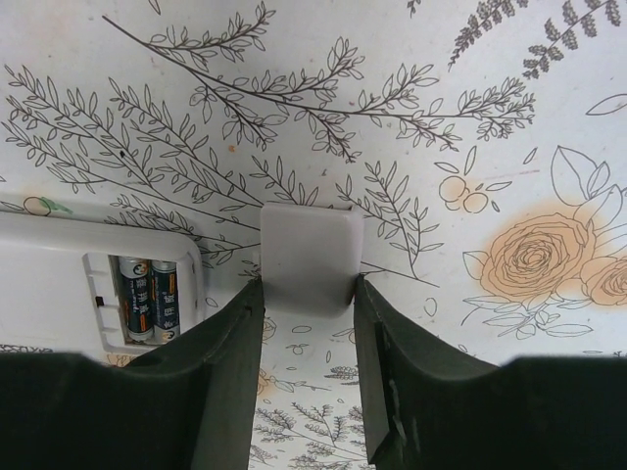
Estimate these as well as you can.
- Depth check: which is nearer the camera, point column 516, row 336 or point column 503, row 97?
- point column 503, row 97
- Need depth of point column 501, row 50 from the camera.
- 0.103 m
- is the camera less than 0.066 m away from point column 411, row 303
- nope
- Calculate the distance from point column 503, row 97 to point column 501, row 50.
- 0.013 m
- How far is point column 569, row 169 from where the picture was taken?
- 0.124 m
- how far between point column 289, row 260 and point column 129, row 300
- 0.059 m
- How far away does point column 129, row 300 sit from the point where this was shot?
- 0.136 m
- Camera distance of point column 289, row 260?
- 0.137 m
